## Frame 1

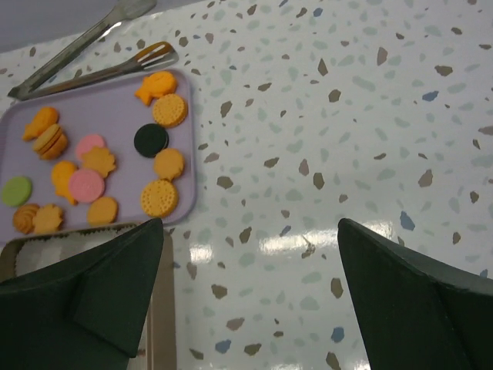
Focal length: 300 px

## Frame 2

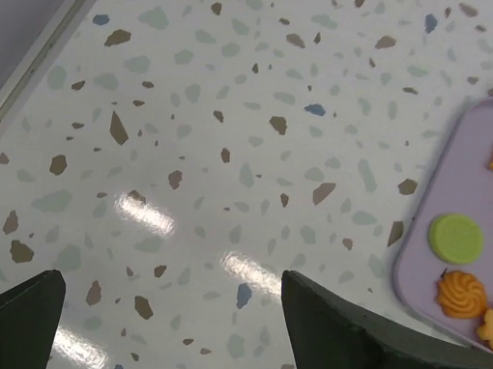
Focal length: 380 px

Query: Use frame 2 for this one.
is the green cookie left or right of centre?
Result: right
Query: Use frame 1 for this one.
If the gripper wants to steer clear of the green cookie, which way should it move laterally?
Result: right
